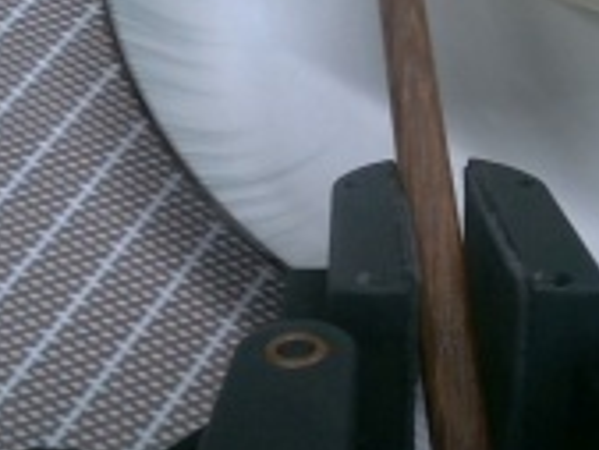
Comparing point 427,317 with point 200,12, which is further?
point 200,12

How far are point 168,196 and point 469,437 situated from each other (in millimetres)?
87

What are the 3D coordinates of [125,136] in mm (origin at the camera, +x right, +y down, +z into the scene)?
(-34, -18, 157)

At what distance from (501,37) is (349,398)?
10.7 centimetres

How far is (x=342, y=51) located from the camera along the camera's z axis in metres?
0.151

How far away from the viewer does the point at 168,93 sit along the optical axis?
128 mm

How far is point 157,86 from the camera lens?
0.126 meters

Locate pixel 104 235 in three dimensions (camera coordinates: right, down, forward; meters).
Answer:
(-0.037, 0.002, 0.151)

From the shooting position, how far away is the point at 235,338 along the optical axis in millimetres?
143

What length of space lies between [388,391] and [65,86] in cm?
11.0

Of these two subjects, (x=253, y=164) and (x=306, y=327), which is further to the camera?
(x=253, y=164)

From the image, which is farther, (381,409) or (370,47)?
(370,47)

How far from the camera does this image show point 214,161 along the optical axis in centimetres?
12.5

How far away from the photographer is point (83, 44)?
163mm

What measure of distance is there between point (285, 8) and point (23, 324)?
0.256 feet

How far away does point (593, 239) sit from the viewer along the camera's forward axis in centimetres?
13.7

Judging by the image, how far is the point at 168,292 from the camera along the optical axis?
0.147 meters

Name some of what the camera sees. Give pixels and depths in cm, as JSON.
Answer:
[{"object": "white plate", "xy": [324, 97], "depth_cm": 14.7}]
